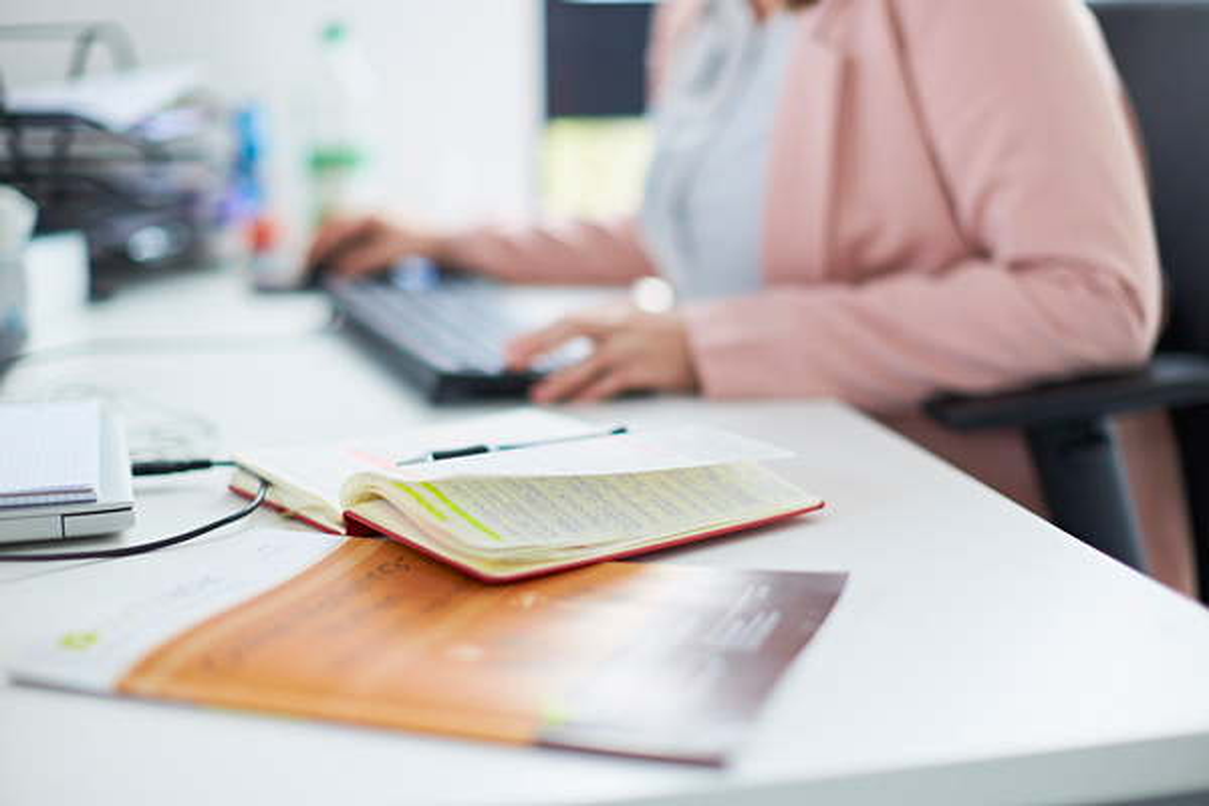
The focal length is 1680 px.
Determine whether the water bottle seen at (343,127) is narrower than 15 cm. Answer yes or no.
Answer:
yes
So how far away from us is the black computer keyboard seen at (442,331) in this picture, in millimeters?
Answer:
Maybe 1342 mm.
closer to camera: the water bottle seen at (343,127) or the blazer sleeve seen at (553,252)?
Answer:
It looks like the blazer sleeve is nearer.
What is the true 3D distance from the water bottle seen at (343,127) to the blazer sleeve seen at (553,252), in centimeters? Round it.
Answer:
Just about 41 cm.
